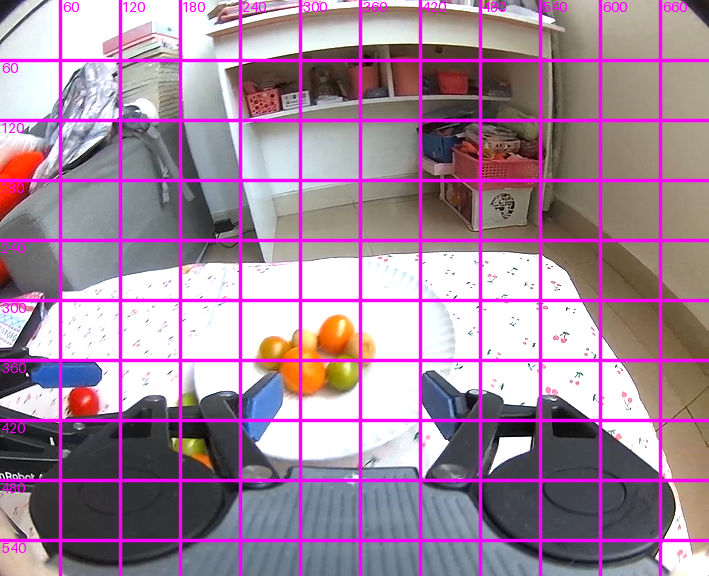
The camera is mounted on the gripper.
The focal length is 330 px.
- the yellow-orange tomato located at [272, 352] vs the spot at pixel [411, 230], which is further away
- the spot at pixel [411, 230]
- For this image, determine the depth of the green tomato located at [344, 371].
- ~0.247 m
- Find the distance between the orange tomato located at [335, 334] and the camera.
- ~0.276 m
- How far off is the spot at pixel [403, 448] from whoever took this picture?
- ~0.216 m
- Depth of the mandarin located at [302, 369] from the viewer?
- ~0.241 m
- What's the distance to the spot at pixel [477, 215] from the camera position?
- ~1.045 m
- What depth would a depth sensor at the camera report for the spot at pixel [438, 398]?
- ~0.108 m
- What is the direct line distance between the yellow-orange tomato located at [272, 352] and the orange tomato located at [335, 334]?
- ~0.055 m
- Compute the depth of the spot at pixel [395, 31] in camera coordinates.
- ~0.632 m
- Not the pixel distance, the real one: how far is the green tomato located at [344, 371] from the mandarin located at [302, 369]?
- ~0.032 m
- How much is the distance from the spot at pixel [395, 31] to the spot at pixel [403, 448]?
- ~0.903 m
